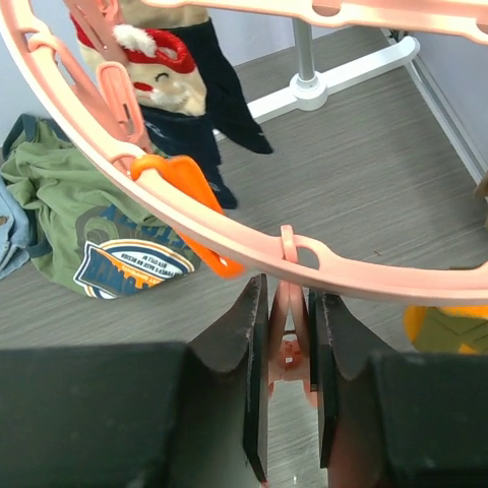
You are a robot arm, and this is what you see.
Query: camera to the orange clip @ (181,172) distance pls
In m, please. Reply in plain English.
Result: The depth is 0.125 metres.
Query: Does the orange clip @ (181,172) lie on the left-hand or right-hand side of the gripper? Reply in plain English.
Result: Pretty sure it's left.
